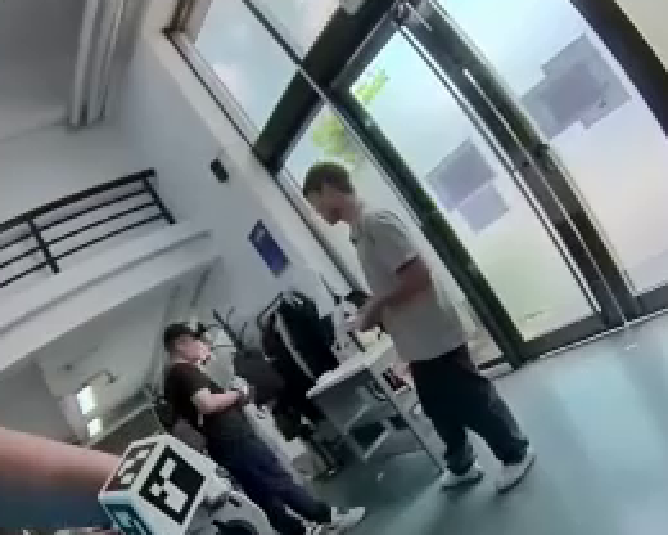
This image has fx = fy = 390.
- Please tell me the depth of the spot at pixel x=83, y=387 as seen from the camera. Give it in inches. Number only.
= 168
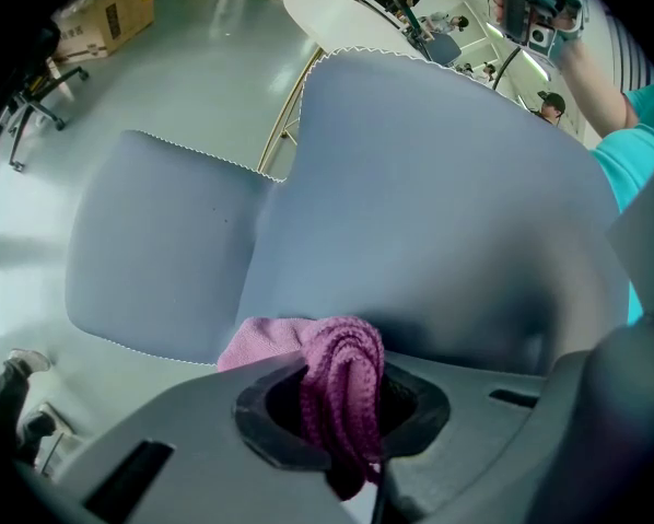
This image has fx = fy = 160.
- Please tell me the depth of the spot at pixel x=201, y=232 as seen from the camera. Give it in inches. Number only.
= 10
